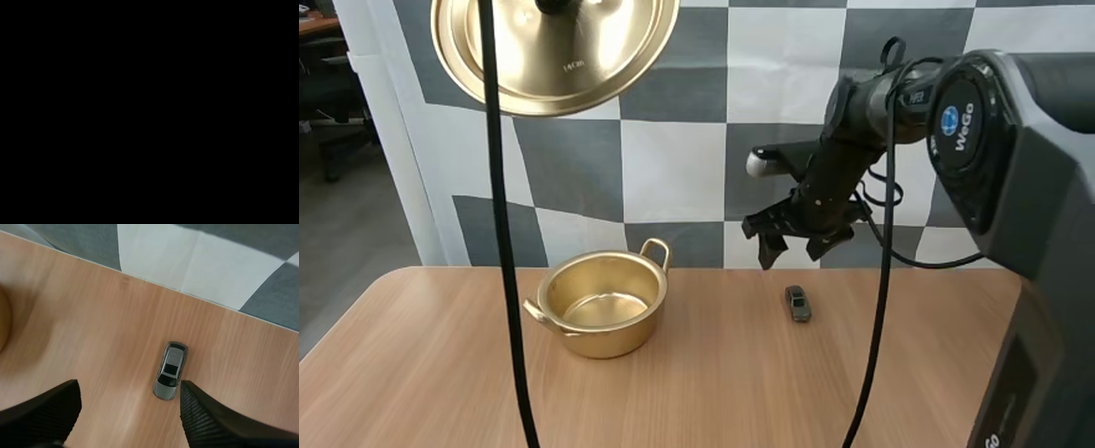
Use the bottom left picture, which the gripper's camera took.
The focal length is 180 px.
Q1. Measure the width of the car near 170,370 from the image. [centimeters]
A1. 2.5 cm

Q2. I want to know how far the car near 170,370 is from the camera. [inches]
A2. 7.8 in

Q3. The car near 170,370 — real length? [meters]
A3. 0.067 m

